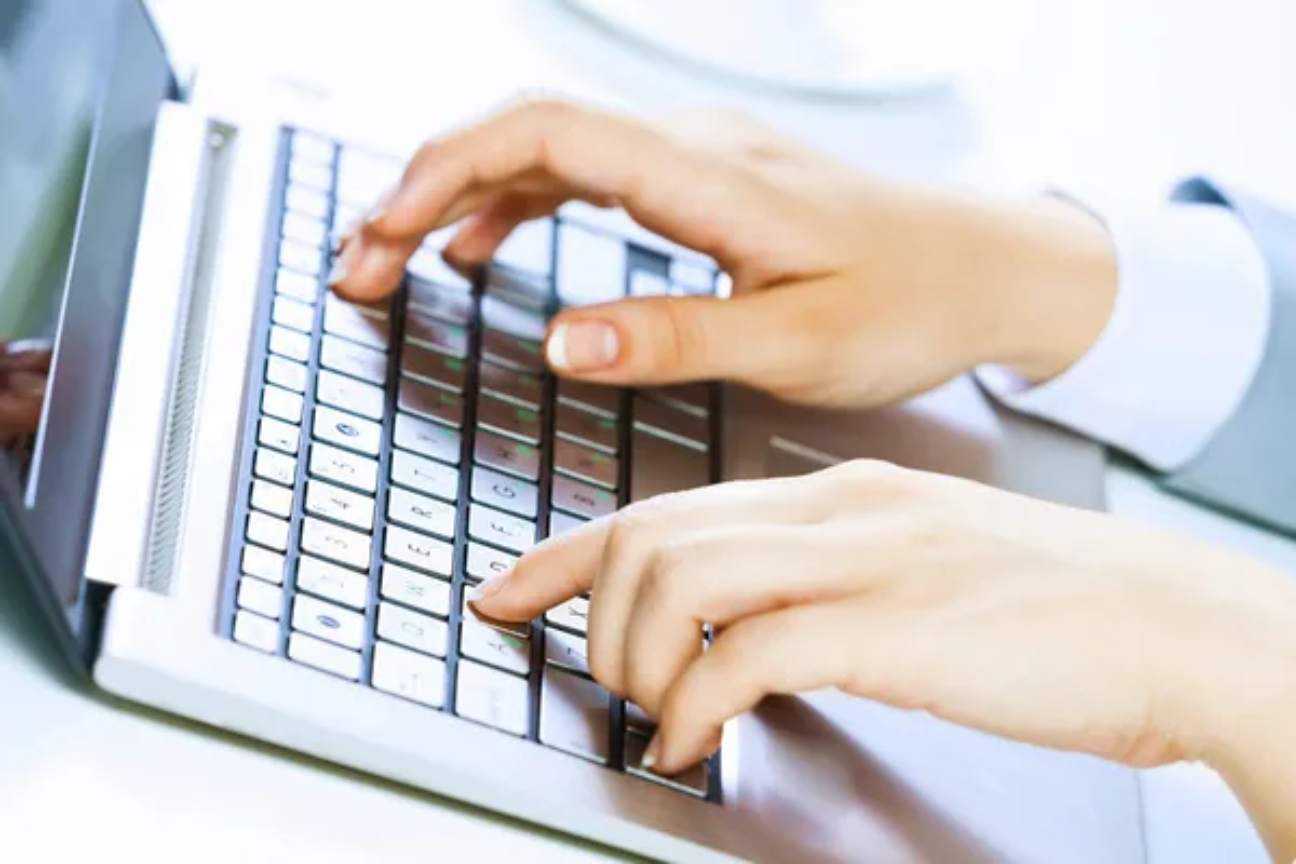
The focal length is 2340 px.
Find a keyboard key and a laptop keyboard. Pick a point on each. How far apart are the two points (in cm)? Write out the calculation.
Keyboard key: at (575, 716), depth ≈ 50.2 cm
Laptop keyboard: at (443, 463), depth ≈ 54.6 cm
Gap across the image ≈ 6.3 cm
Depth gap = 54.6 - 50.2 = 4.4 cm
Distance = √(gap across the image² + depth gap²) = √(6.3² + 4.4²) = 7.7 cm
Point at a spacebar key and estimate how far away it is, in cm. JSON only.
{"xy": [664, 467], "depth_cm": 58.4}
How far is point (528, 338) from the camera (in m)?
0.602
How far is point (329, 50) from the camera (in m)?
0.681
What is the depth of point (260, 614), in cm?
48.9
